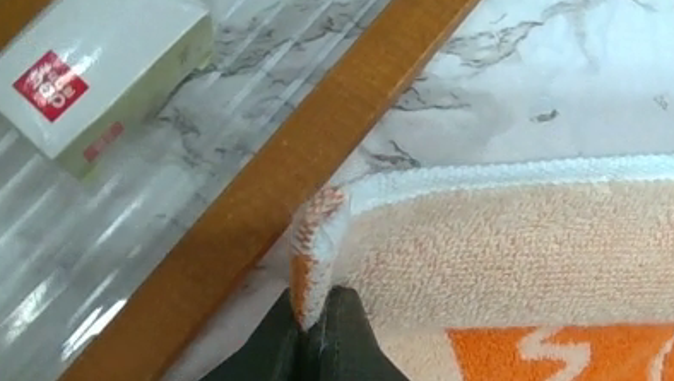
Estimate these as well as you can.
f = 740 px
Please report the distance between the lens and the spot at pixel (488, 28).
A: 16.6 inches
B: 10.1 inches
C: 6.2 inches
D: 27.1 inches
B
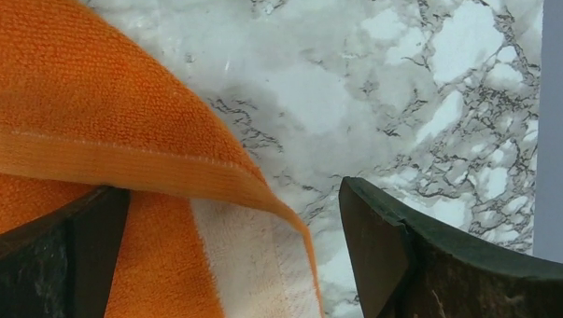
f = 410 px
Please report the distance between the lens and the spot at pixel (366, 6).
A: 13.2 inches
B: 7.4 inches
C: 2.3 inches
D: 4.1 inches
B
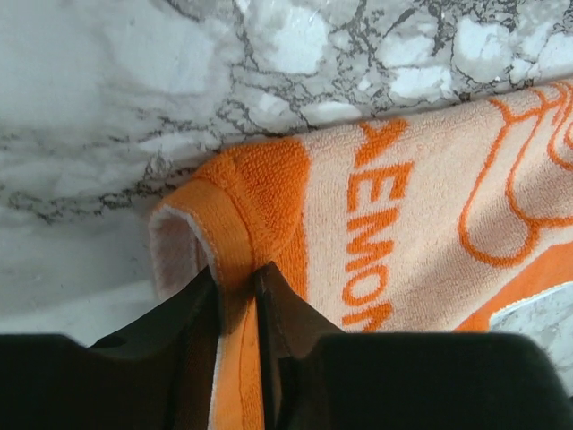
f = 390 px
Please report the distance between the lens and the spot at pixel (18, 19).
A: 16.2 inches
B: 9.9 inches
C: 6.0 inches
D: 3.6 inches
D
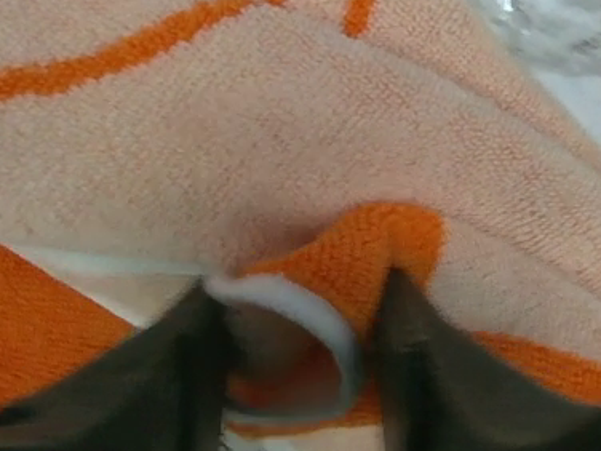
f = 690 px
Please report the distance between the lens and the spot at pixel (486, 378).
A: 4.9 inches
B: 3.4 inches
C: 10.5 inches
D: 7.2 inches
B
